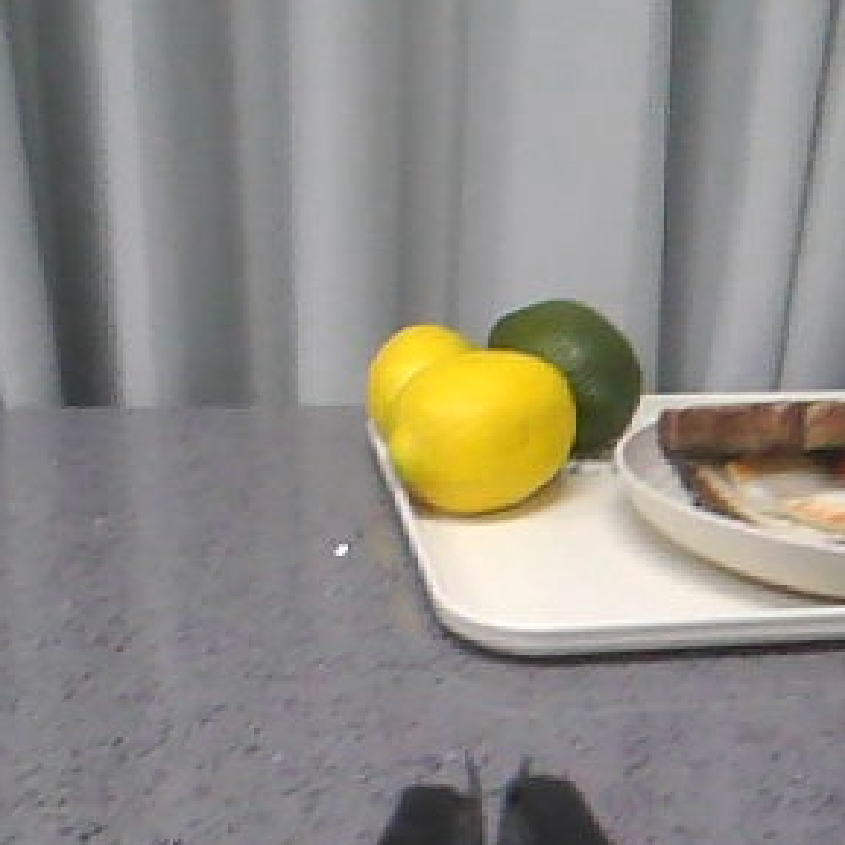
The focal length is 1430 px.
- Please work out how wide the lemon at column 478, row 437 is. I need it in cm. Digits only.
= 7.4
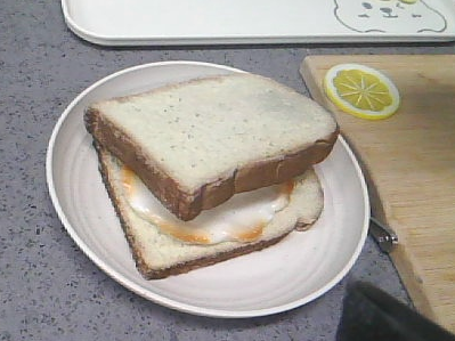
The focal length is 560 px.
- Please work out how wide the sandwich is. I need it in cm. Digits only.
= 14.7
